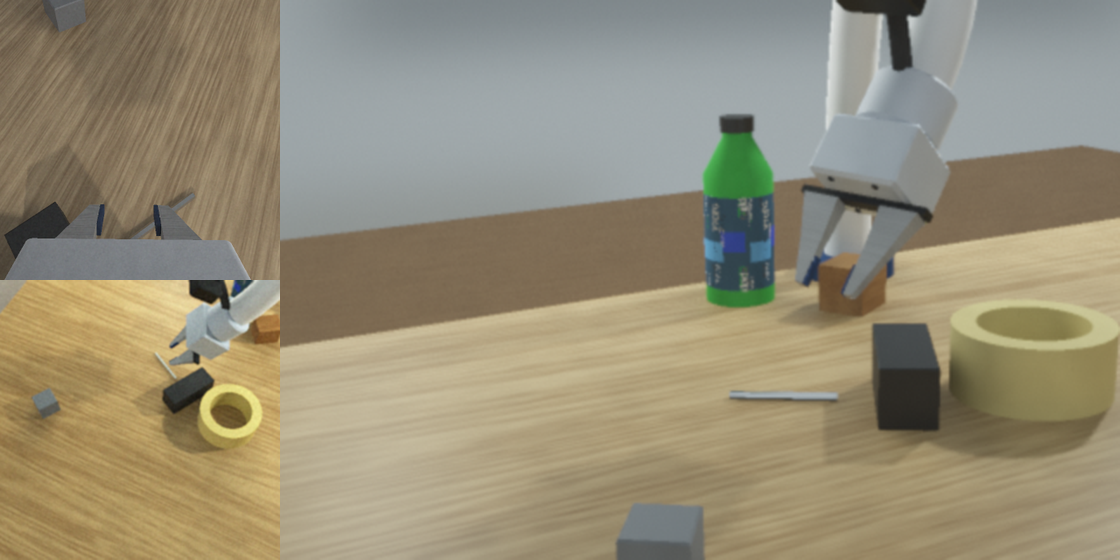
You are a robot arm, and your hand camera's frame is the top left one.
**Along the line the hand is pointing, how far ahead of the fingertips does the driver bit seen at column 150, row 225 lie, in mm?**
61 millimetres

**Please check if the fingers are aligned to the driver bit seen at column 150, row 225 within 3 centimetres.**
no

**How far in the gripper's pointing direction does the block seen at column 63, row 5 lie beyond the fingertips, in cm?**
16.8 centimetres

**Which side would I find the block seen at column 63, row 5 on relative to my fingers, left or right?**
left

